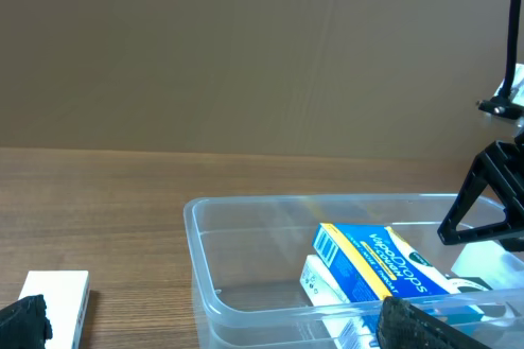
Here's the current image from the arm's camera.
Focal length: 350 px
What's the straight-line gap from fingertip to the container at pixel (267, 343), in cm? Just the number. 13.6
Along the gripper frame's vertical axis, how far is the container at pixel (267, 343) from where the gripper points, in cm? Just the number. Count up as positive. -10.5
